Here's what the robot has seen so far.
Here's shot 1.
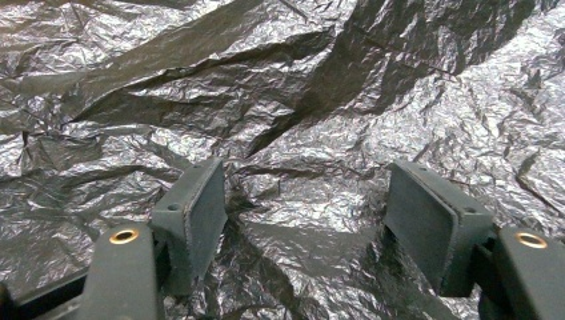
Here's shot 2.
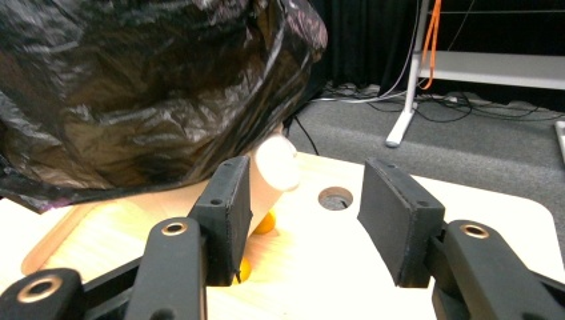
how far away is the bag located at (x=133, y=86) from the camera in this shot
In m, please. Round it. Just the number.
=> 0.15
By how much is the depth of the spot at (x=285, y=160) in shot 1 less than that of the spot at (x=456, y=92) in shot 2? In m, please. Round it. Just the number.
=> 1.72
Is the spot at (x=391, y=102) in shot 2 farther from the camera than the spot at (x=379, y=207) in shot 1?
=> yes
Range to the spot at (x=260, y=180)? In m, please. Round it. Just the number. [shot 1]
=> 0.11
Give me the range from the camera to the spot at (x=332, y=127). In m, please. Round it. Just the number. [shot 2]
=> 1.75
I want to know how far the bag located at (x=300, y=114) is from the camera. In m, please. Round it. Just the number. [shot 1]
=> 0.12
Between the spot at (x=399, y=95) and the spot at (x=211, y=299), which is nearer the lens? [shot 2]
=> spot at (x=211, y=299)
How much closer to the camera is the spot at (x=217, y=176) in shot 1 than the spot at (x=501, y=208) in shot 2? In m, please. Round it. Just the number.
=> 0.28
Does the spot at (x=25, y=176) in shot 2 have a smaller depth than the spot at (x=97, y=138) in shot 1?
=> no
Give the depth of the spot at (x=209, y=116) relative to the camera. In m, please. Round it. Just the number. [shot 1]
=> 0.12
